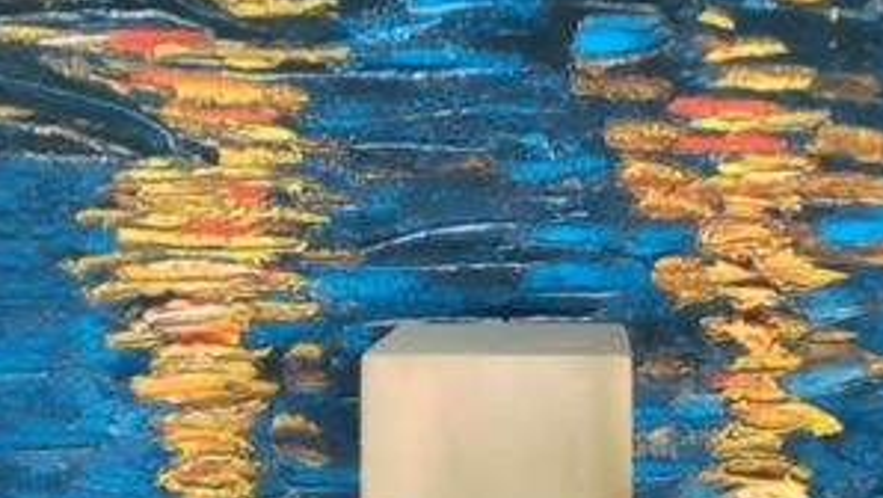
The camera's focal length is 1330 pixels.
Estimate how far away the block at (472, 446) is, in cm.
28.4
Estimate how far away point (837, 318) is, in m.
0.34
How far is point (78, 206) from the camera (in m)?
0.35
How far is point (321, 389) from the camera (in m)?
0.35
